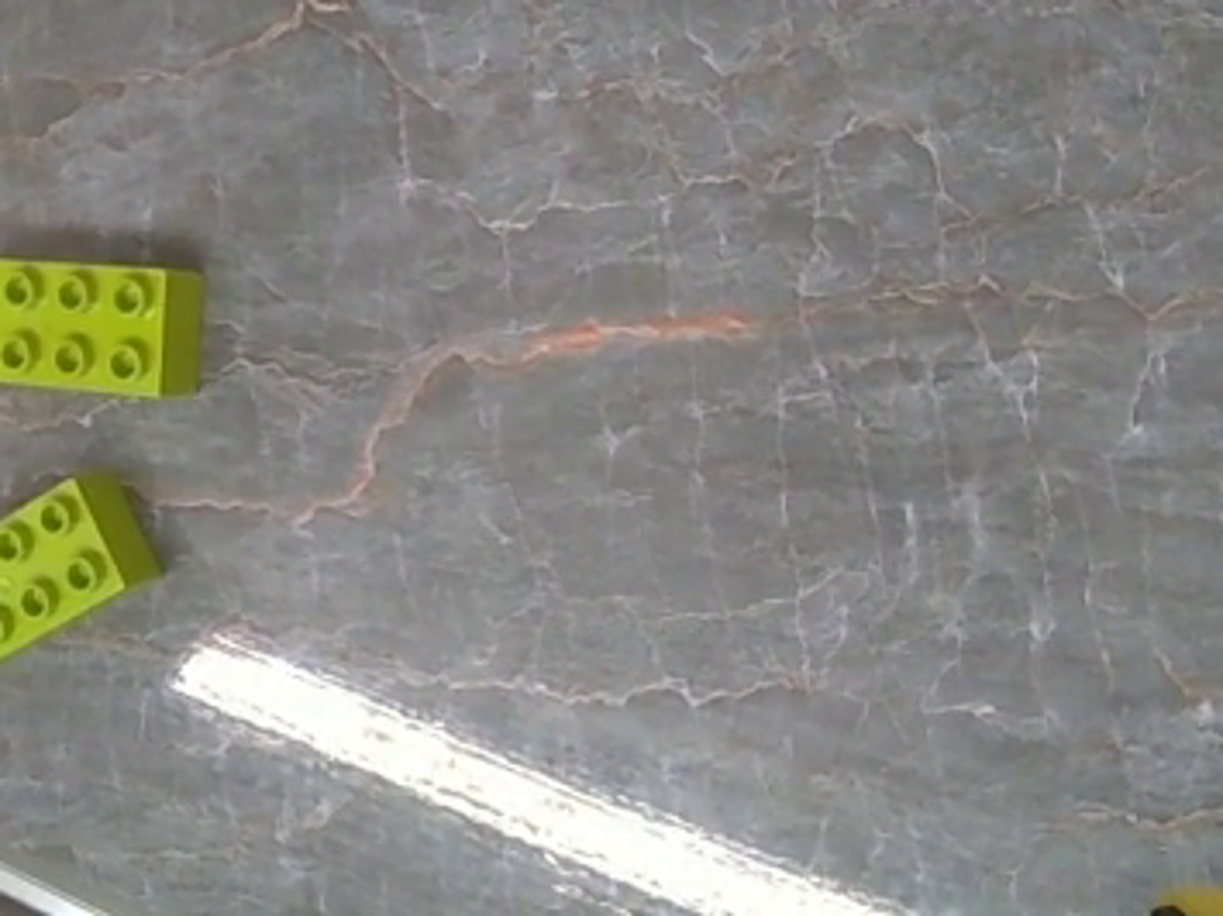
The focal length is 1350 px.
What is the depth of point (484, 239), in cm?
32.0
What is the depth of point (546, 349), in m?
0.317
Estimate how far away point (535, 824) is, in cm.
32.5
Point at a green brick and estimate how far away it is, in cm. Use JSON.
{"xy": [36, 573], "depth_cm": 34.5}
